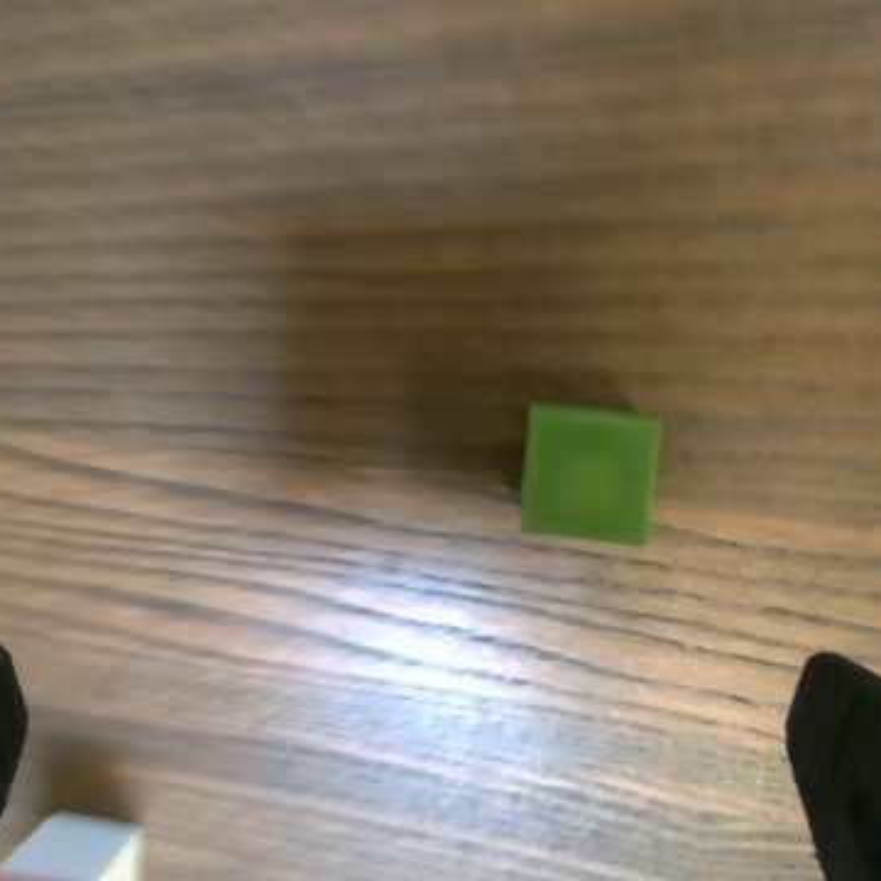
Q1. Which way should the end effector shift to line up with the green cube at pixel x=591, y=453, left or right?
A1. Right.

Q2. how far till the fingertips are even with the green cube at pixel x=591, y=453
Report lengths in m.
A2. About 0.071 m.

